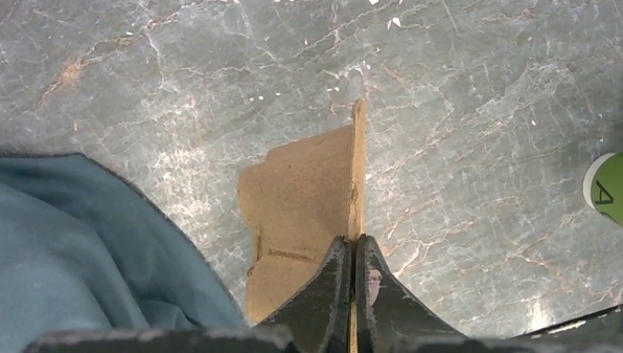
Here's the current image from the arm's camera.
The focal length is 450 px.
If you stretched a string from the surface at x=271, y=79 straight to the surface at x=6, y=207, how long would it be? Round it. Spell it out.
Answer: eight inches
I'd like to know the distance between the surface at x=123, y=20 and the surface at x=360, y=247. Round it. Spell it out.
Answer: eleven inches
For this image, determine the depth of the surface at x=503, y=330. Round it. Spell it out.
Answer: eighteen inches
